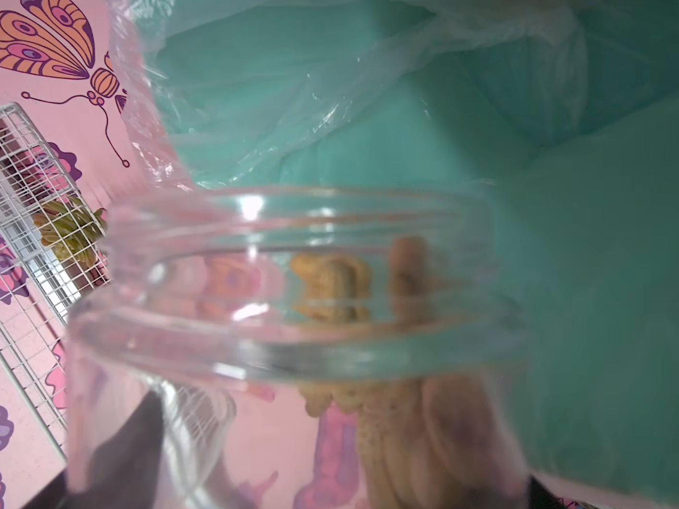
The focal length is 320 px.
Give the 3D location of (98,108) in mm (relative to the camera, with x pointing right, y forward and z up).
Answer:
(-326, 393, 185)

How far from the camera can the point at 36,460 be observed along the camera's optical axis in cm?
30.8

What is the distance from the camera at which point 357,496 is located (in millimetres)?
73

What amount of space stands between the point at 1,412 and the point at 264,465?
0.418 m

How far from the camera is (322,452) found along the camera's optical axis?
8.0 cm

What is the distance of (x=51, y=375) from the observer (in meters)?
0.323

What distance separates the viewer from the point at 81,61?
39.1cm

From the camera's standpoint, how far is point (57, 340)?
32.9 centimetres

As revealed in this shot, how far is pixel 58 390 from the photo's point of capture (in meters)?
0.324

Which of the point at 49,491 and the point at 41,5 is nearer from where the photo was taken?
the point at 49,491

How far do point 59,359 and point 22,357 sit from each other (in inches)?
1.42

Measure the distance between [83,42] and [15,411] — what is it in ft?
1.449

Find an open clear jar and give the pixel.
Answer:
(300,311)

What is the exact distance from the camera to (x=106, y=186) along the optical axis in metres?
0.383

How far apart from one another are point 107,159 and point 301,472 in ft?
1.515

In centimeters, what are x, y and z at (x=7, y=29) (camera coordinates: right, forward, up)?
(-42.9, 35.6, 27.4)
